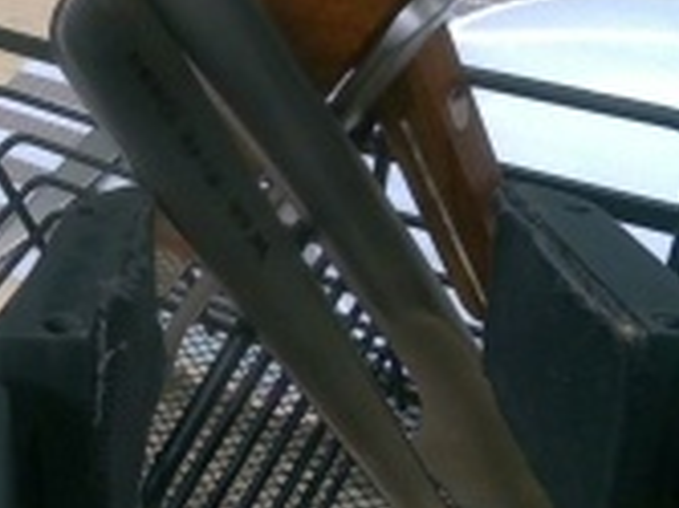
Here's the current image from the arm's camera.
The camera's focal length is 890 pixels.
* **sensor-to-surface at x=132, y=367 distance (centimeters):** 8
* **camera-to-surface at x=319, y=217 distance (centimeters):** 11
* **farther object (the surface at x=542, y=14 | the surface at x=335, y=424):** surface at x=542, y=14
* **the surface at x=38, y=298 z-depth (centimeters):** 7
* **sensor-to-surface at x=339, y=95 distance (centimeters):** 11
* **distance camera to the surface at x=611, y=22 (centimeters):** 34
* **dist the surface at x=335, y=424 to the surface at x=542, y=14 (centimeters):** 26
